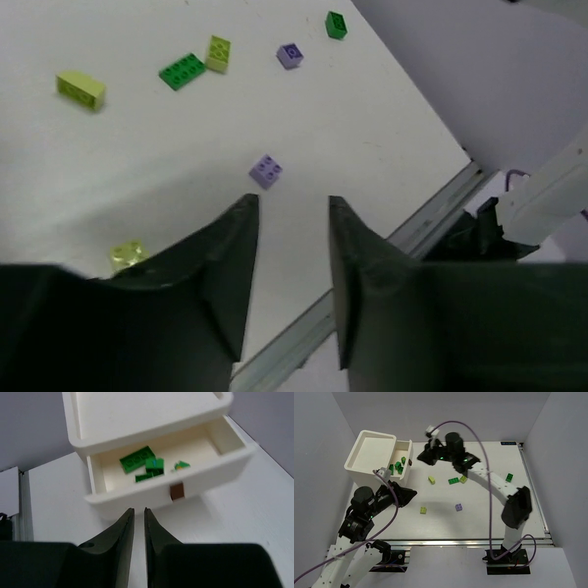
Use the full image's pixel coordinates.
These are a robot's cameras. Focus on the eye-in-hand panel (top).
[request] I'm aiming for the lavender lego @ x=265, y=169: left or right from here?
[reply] The answer is left.
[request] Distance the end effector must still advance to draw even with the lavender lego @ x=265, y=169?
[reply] 236 millimetres or so.
